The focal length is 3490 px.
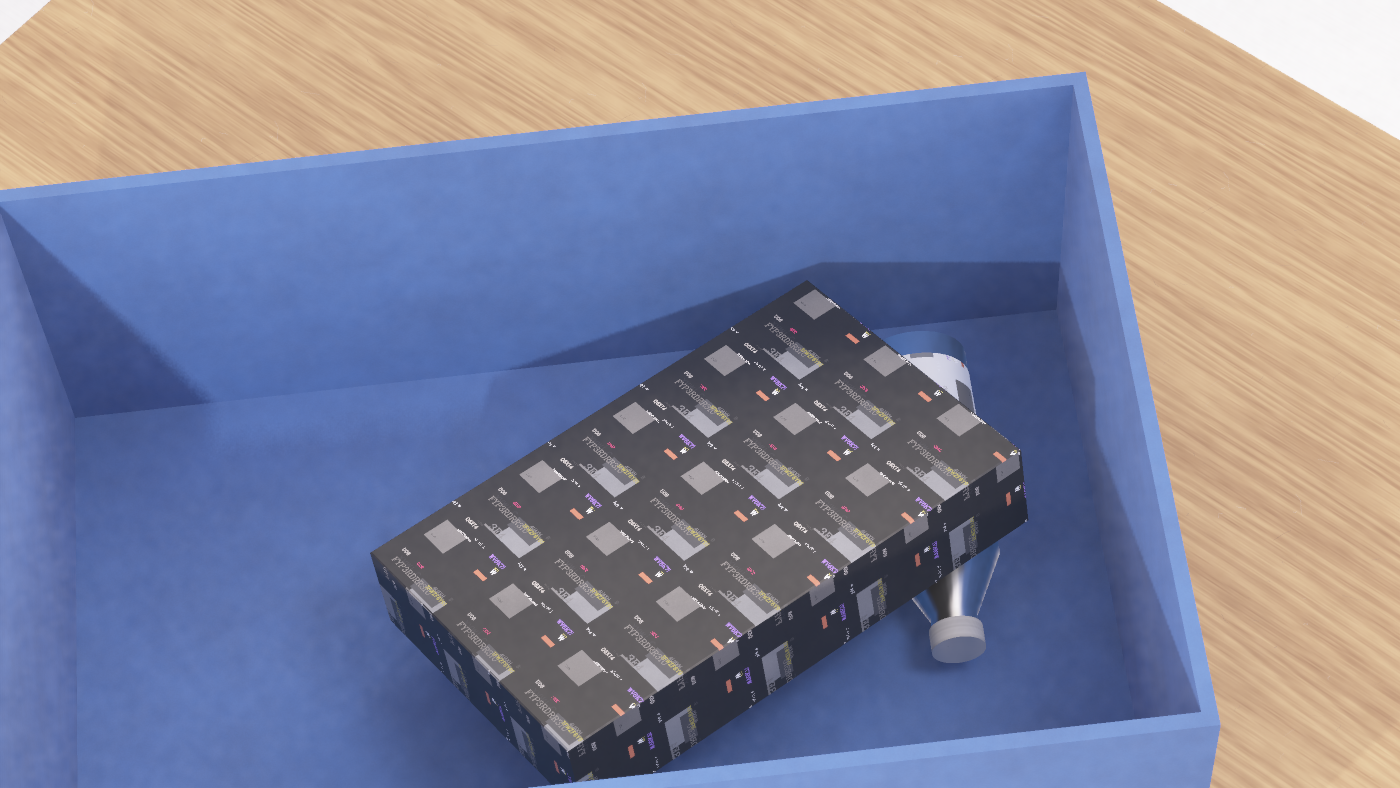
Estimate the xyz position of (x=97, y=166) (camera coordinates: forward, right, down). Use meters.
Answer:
(2.164, -0.373, -0.141)

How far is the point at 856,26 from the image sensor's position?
7.208 feet

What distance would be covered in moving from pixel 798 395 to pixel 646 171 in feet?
0.49

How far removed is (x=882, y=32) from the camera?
219.3 centimetres

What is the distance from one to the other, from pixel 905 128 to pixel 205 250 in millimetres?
393

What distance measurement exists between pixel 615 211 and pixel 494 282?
0.301 ft

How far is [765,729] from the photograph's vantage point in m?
1.93

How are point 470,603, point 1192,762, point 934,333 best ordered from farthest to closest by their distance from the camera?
point 934,333, point 470,603, point 1192,762

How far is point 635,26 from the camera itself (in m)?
2.21

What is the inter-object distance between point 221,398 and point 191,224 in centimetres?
17.5

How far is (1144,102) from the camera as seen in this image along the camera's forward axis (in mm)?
2155

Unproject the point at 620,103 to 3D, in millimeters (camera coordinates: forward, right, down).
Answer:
(2172, -49, -181)

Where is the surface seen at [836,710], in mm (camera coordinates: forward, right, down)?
(1933, 76, 175)

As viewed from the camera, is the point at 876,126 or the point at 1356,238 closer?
the point at 876,126

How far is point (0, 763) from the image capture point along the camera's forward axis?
67.56 inches

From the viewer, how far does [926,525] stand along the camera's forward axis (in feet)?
6.08

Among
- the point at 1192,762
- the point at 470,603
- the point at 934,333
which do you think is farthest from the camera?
the point at 934,333

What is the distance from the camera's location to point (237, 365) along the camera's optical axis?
2.03 m

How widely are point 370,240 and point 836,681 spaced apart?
357mm

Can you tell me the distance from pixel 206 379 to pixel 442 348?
139 mm

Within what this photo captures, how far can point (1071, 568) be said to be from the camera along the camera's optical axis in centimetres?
197.5

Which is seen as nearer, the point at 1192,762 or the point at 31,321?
the point at 1192,762
